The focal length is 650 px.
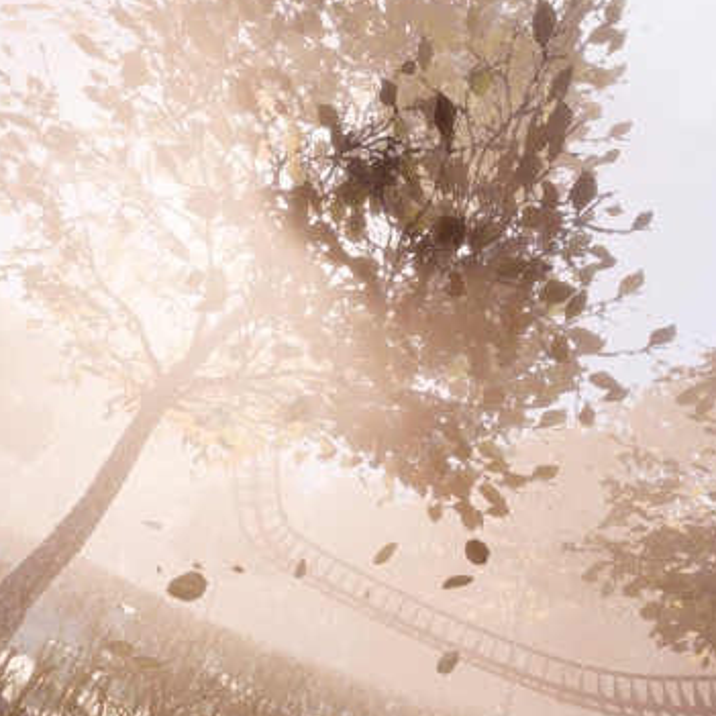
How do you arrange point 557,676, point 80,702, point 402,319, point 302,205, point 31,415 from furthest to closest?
point 557,676 > point 31,415 > point 80,702 > point 402,319 > point 302,205

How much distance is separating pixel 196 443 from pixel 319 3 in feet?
27.8

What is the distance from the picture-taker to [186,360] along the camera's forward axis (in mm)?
10650

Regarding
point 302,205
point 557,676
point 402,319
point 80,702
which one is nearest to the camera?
point 302,205

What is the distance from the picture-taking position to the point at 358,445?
39.9 feet

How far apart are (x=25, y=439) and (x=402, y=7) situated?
114 feet

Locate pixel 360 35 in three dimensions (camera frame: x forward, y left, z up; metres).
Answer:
(11.36, 0.06, 5.08)

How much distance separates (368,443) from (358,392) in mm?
1788

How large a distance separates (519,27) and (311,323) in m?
7.36

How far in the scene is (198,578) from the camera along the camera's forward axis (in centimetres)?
580

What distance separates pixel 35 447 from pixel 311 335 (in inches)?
1362

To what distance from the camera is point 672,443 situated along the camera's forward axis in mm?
65951

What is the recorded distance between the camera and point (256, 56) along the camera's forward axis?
11.8m

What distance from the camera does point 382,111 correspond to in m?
12.9

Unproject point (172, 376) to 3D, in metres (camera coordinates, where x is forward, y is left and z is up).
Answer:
(10.46, 3.07, -0.33)

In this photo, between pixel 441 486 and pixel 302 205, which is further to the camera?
pixel 441 486

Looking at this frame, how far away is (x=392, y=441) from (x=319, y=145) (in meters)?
5.34

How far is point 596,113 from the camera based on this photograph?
12.5 metres

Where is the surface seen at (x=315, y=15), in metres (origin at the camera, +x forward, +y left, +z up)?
(11.71, 0.80, 5.59)

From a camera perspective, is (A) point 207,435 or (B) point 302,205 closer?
(B) point 302,205

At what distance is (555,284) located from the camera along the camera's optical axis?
759 cm

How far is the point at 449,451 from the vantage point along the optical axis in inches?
432

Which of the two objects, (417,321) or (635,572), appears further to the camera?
(635,572)
